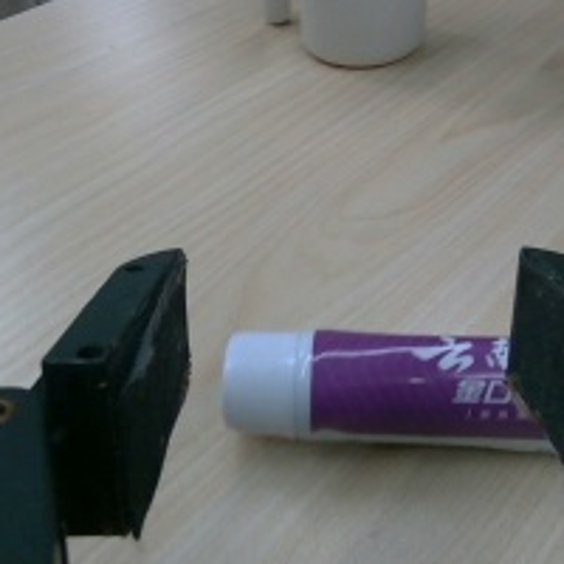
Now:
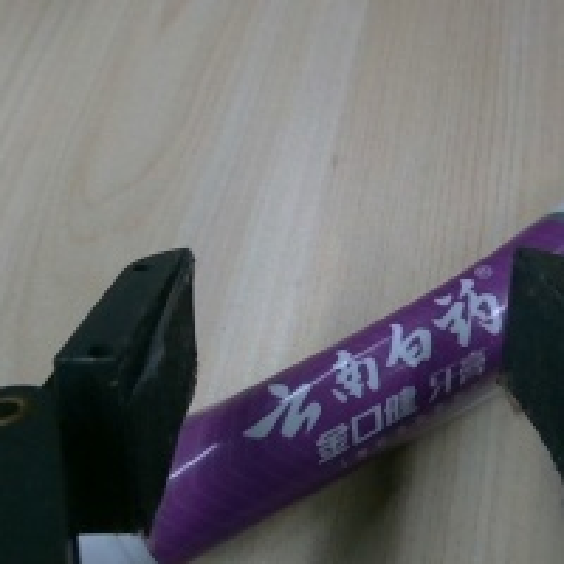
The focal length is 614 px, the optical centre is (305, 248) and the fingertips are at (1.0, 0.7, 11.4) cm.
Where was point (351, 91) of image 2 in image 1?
out of view
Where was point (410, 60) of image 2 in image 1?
out of view
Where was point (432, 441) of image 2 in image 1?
[508, 462]
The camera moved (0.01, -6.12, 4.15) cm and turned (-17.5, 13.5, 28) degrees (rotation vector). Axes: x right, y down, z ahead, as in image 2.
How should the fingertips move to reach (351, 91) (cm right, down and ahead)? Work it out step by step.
In image 1: out of view, so can't triangulate
Depth by eye ≈ 18.5 cm
Right of the camera = (x - centre x) · depth / focal length = (351 - 305) · 18.5 / 614 = 1.4 cm
Down from the camera = (y - centre y) · depth / focal length = (91 - 248) · 18.5 / 614 = -4.7 cm
From the fingertips = (right, down, depth) - fingertips = (1.4, -4.7, 18.5) - (1.0, 0.7, 11.4) = (0.4, -5.4, 7.1) cm
Would closing now pinch that exact spot? no
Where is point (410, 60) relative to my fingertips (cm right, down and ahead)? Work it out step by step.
In image 1: out of view, so can't triangulate
Depth by eye ≈ 18.6 cm
Right of the camera = (x - centre x) · depth / focal length = (410 - 305) · 18.6 / 614 = 3.2 cm
Down from the camera = (y - centre y) · depth / focal length = (60 - 248) · 18.6 / 614 = -5.7 cm
From the fingertips = (right, down, depth) - fingertips = (3.2, -5.7, 18.6) - (1.0, 0.7, 11.4) = (2.2, -6.4, 7.2) cm
Would closing now pinch that exact spot? no
